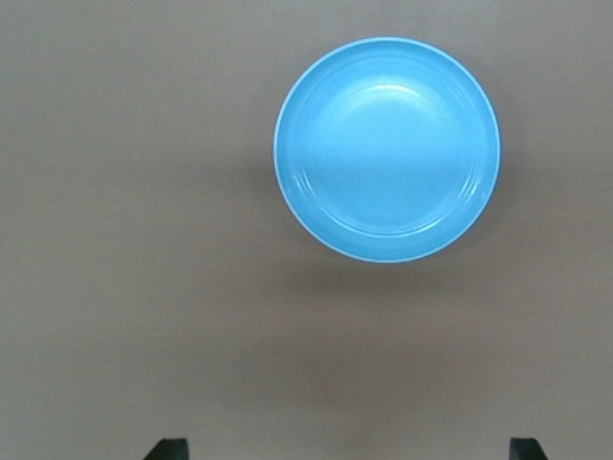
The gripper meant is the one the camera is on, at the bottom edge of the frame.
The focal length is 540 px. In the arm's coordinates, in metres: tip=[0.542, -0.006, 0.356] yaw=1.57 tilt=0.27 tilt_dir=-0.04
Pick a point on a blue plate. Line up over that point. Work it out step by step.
Blue plate: pixel (388, 150)
Spot straight below the gripper: (376, 176)
Error right in the picture ≈ 0.011 m
Error up in the picture ≈ 0.024 m
Picture right, in the arm's axes = (cos(yaw), sin(yaw)) = (cos(1.57), sin(1.57)) = (0.001, 1.000)
Picture up, in the arm's axes = (-sin(yaw), cos(yaw)) = (-1.000, 0.001)
Move = error right * picture right + error up * picture up = 0.011 * (0.001, 1.000) + 0.024 * (-1.000, 0.001) = (-0.024, 0.011) m
Target = tip + move = (0.542, -0.006) + (-0.024, 0.011) = (0.518, 0.005) m
Distance to move = sqrt((-0.024)^2 + 0.011^2) = 0.026 m
Lined up to begin with (within 0.02 m)? 0.026 >= 0.02, so no
